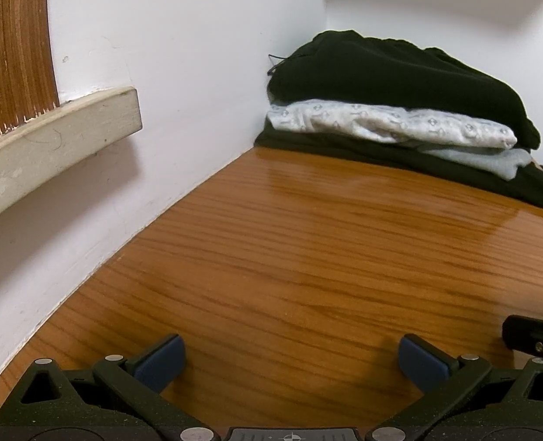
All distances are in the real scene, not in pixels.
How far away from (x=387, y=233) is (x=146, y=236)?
17.3cm

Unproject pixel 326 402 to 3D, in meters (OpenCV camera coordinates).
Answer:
(0.021, 0.071, 0.111)

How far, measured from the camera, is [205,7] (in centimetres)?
25.4

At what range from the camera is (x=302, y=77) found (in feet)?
1.235

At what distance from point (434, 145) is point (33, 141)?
35.2 centimetres

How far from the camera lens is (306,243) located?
0.207 metres

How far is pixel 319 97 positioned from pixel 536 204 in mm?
279

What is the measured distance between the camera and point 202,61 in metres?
0.271

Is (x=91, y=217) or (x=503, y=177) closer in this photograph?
(x=91, y=217)

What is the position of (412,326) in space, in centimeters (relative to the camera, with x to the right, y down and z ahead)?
(6.8, 5.0, 14.0)

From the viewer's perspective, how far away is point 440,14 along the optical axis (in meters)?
0.492

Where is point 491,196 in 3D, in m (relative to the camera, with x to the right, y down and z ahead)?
(0.214, -0.029, 0.264)

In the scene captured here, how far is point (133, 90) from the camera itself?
0.532ft

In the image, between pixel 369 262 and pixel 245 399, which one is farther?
pixel 369 262

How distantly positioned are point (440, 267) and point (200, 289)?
0.472ft

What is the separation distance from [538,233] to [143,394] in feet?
0.961

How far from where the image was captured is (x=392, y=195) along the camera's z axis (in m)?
0.263

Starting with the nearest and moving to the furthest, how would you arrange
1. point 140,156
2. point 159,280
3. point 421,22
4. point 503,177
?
point 159,280
point 140,156
point 503,177
point 421,22

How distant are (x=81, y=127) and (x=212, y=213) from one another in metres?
0.127

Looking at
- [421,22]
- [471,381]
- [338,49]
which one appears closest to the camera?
[471,381]

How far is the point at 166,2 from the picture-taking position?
8.29 inches

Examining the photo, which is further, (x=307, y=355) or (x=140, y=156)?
(x=140, y=156)

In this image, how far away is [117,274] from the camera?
19.2cm
